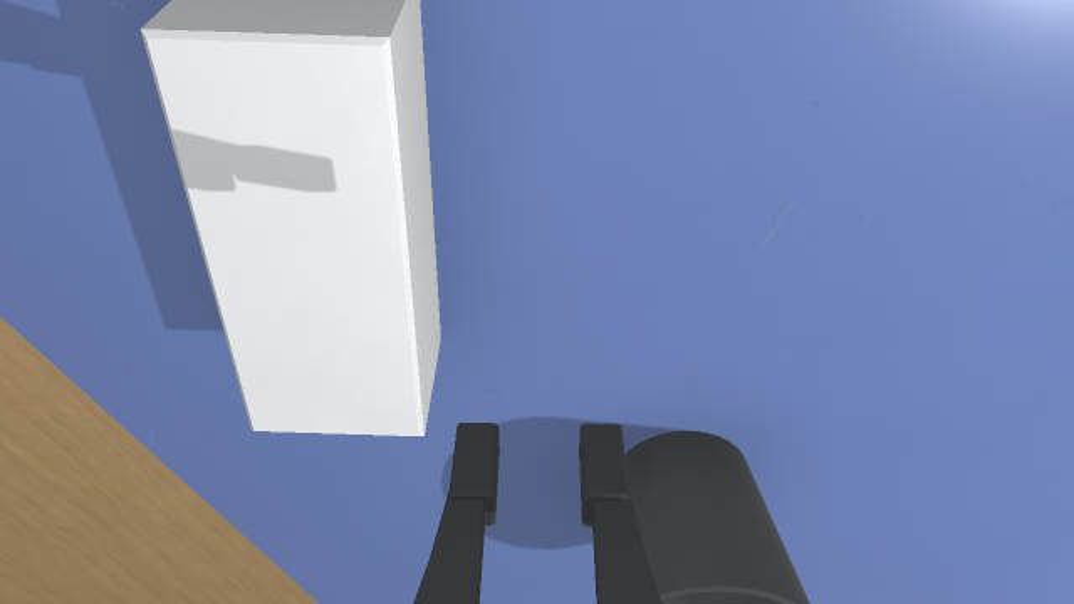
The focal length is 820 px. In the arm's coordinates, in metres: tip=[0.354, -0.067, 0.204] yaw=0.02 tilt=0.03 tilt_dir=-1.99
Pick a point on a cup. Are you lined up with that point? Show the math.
Cup: at (707, 524)
Going straight down, the gripper lands at: (546, 123)
Error right in the picture ≈ 0.057 m
Error up in the picture ≈ -0.129 m
Picture right, in the arm's axes = (cos(yaw), sin(yaw)) = (cos(0.02), sin(0.02)) = (1.000, 0.020)
Picture up, in the arm's axes = (-sin(yaw), cos(yaw)) = (-0.020, 1.000)
Move = error right · picture right + error up · picture up = 0.057 · (1.000, 0.020) + (-0.129) · (-0.020, 1.000) = (0.060, -0.128) m
New position = tip + move = (0.354, -0.067) + (0.060, -0.128) = (0.414, -0.195) m
Length of the move = √(0.060² + (-0.128)²) = 0.141 m
Lined up (within 0.02 m)? 0.141 ≥ 0.02, so no
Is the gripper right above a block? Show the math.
Block: at (309, 202)
Going straight down, the gripper lands at: (546, 123)
Error right in the picture ≈ -0.060 m
Error up in the picture ≈ 0.003 m
Picture right, in the arm's axes = (cos(yaw), sin(yaw)) = (cos(0.02), sin(0.02)) = (1.000, 0.020)
Picture up, in the arm's axes = (-sin(yaw), cos(yaw)) = (-0.020, 1.000)
Move = error right · picture right + error up · picture up = -0.060 · (1.000, 0.020) + 0.003 · (-0.020, 1.000) = (-0.060, 0.002) m
New position = tip + move = (0.354, -0.067) + (-0.060, 0.002) = (0.294, -0.065) m
Length of the move = √((-0.060)² + 0.002²) = 0.060 m
Lined up (within 0.02 m)? 0.060 ≥ 0.02, so no
